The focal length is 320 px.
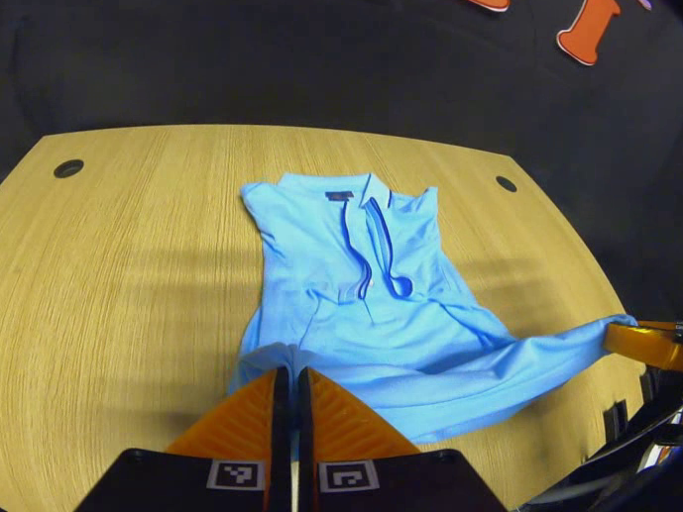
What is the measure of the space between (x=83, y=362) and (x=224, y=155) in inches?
16.58

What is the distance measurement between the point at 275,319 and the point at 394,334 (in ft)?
0.406

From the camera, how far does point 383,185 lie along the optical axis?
50.2 centimetres

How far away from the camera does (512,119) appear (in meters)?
0.614

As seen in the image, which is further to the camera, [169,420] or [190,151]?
[190,151]

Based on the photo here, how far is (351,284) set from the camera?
1.127 ft

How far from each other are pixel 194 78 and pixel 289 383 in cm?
55.7

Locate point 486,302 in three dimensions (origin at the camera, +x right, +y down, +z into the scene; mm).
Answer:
(192, 70, 383)

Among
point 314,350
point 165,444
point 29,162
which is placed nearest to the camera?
point 165,444

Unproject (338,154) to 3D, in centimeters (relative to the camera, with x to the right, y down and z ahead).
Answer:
(-0.1, -21.3, 56.4)

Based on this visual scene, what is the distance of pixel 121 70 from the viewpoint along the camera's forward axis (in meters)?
0.359

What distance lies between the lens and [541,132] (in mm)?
652

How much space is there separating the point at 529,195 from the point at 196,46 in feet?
2.504

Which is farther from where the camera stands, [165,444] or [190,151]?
[190,151]

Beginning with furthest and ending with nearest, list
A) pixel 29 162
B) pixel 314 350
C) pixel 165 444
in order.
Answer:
pixel 29 162
pixel 314 350
pixel 165 444

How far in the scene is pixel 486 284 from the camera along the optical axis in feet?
1.337

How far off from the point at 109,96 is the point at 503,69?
0.776 m

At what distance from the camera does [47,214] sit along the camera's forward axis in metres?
0.305

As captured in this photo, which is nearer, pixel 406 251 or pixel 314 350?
pixel 314 350

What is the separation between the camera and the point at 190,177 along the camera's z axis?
430 millimetres

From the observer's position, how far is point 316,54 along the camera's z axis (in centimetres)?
43.2

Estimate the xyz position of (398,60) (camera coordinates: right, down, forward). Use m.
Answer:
(0.120, -0.390, 0.461)

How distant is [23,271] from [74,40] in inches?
17.92
